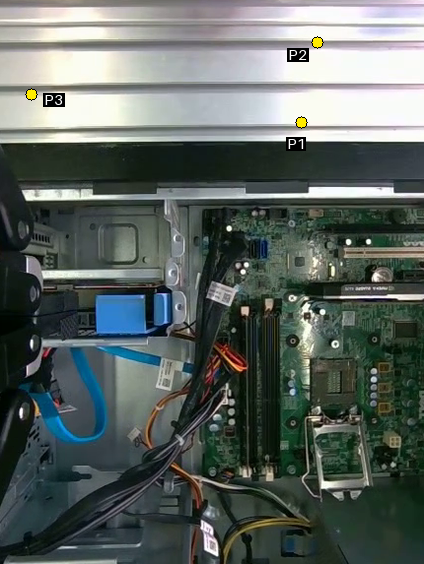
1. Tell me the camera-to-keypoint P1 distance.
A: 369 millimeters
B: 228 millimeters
A
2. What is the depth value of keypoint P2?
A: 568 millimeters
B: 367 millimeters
B
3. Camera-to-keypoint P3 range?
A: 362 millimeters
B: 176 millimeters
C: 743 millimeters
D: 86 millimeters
A
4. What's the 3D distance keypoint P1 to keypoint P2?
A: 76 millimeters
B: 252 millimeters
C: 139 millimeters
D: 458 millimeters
A
